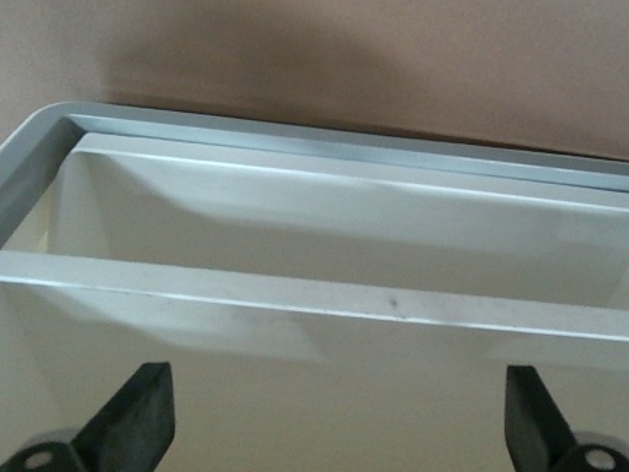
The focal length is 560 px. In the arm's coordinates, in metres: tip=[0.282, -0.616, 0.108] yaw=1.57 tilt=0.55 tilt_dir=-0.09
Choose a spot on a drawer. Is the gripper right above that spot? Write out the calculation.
Drawer: pixel (341, 138)
Where the gripper would land: (347, 336)
Gap right in the image ≈ -0.009 m
Gap up in the image ≈ 0.022 m
Image right, in the arm's axes = (cos(yaw), sin(yaw)) = (cos(1.57), sin(1.57)) = (0.001, 1.000)
Image up, in the arm's axes = (-sin(yaw), cos(yaw)) = (-1.000, 0.001)
Move = gap right × image right + gap up × image up = -0.009 × (0.001, 1.000) + 0.022 × (-1.000, 0.001) = (-0.022, -0.009) m
Target = tip + move = (0.282, -0.616) + (-0.022, -0.009) = (0.260, -0.625) m
Length of the move = √((-0.022)² + (-0.009)²) = 0.024 m
Lined up (within 0.02 m)? 0.024 ≥ 0.02, so no
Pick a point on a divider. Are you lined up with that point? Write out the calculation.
Divider: pixel (341, 316)
Where the gripper would land: (347, 336)
Gap right in the image ≈ -0.001 m
Gap up in the image ≈ 0.010 m
Image right, in the arm's axes = (cos(yaw), sin(yaw)) = (cos(1.57), sin(1.57)) = (0.001, 1.000)
Image up, in the arm's axes = (-sin(yaw), cos(yaw)) = (-1.000, 0.001)
Move = gap right × image right + gap up × image up = -0.001 × (0.001, 1.000) + 0.010 × (-1.000, 0.001) = (-0.010, -0.001) m
Target = tip + move = (0.282, -0.616) + (-0.010, -0.001) = (0.272, -0.617) m
Length of the move = √((-0.010)² + (-0.001)²) = 0.010 m
Lined up (within 0.02 m)? 0.010 < 0.02, so yes
